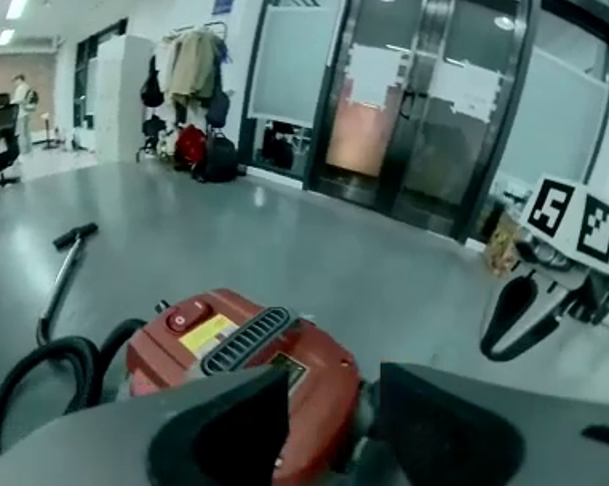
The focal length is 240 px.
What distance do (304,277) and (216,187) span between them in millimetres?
1450

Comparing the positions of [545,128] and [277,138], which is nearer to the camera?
[545,128]

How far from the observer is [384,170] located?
2.175 meters

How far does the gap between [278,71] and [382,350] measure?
274.0 cm

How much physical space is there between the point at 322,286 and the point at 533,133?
2.203m

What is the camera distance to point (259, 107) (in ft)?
8.322

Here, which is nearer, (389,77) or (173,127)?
(389,77)

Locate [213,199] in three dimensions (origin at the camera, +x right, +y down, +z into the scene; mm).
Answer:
(-734, -351, 1892)

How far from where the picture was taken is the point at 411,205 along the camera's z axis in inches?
85.15

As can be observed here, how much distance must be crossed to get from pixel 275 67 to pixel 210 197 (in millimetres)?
1613

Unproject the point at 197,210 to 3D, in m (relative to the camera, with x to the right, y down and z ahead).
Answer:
(-0.758, -0.230, 1.652)

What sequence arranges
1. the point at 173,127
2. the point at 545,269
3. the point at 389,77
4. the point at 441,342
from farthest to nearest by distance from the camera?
the point at 173,127 > the point at 389,77 > the point at 441,342 > the point at 545,269

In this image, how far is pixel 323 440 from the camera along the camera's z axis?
0.176 metres

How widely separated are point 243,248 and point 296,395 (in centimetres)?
114.7

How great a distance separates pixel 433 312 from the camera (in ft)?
3.460

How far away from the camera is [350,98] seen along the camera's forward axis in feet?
6.779

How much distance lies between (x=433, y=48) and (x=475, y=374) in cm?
241.7

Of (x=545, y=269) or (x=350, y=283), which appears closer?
(x=545, y=269)

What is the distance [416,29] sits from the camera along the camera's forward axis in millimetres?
1568

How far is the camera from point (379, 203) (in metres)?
2.304

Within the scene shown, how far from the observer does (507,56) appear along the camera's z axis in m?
1.306

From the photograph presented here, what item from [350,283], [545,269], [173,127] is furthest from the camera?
[173,127]

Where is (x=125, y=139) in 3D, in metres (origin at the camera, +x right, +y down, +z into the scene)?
(-2.277, -1.282, 2.596)
